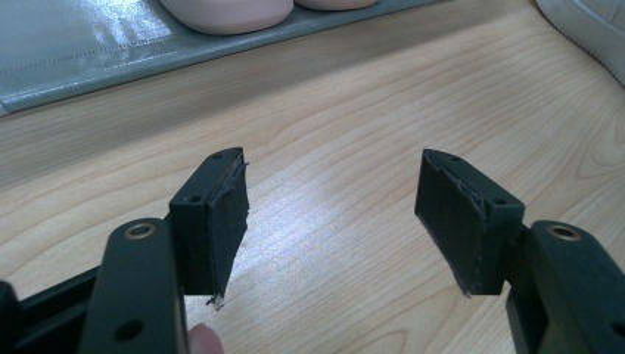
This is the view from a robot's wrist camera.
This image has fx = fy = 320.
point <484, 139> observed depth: 22.7 cm
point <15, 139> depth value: 15.8 cm
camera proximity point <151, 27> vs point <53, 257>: point <53, 257>
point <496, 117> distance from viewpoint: 24.3 cm
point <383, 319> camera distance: 14.9 cm
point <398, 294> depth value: 15.7 cm
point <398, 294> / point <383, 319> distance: 1.5 cm
